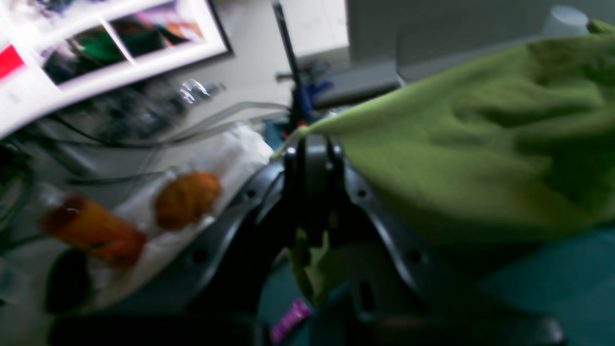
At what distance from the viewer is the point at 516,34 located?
534 mm

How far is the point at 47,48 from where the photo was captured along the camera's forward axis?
0.375 metres

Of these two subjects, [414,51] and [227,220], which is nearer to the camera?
[227,220]

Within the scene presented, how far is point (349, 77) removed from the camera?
1.866ft

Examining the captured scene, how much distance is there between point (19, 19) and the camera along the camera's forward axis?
351mm

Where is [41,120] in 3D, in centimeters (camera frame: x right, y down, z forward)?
(-45.4, -9.3, 42.8)

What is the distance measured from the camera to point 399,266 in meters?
0.061

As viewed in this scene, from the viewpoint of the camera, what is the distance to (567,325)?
273mm

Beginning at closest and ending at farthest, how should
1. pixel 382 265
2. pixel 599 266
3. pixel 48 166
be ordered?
1. pixel 382 265
2. pixel 599 266
3. pixel 48 166

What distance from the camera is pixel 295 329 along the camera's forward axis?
1.071 ft

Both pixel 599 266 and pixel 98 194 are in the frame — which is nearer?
pixel 599 266

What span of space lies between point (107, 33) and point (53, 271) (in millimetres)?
395

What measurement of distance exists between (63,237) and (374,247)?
436mm

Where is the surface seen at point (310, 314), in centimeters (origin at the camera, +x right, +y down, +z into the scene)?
(-0.3, 17.6, 33.0)

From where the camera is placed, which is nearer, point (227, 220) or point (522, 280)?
point (227, 220)

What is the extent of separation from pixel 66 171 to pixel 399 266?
835mm

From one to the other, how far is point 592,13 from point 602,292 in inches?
21.44

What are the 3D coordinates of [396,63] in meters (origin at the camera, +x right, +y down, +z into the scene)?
(0.180, -0.242, 0.561)

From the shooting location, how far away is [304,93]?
49.6 cm

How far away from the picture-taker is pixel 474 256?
1.071ft

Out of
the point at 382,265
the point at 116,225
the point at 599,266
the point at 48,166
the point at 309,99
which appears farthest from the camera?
the point at 48,166

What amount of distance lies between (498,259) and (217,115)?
2.019 feet

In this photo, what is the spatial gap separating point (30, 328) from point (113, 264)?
0.176 m
